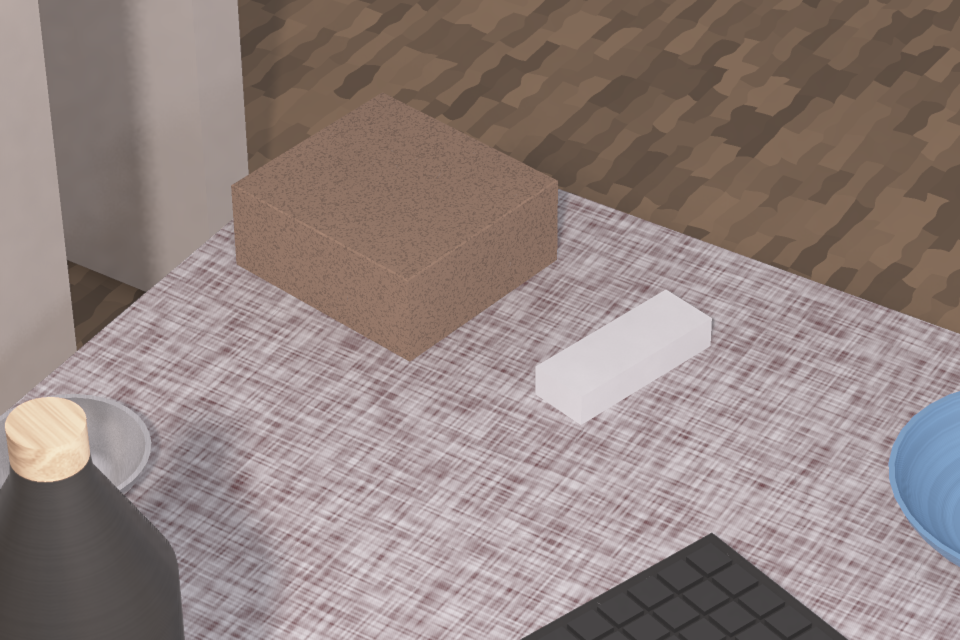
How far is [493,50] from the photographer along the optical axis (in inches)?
124.60

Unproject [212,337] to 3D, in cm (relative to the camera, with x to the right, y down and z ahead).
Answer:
(-14.6, 1.0, 168.8)

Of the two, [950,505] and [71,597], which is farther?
[950,505]

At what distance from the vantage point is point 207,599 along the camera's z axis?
1.524 meters

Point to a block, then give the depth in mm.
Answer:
[623, 356], 1642 mm

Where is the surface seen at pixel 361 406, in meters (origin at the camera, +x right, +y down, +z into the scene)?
(-0.063, 0.046, 1.641)

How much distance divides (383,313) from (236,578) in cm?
19.6

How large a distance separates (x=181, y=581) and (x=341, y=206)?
25.5 centimetres

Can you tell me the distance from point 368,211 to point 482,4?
5.168 ft

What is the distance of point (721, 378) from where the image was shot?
5.437 ft

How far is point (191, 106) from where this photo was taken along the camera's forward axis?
8.763 feet

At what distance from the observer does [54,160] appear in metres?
2.054

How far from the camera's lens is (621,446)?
5.293ft

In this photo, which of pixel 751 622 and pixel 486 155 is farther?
pixel 486 155

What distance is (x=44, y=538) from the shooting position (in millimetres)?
1152

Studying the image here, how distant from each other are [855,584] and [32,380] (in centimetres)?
77.3

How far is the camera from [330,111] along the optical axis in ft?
10.103

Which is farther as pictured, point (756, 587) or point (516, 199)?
point (516, 199)
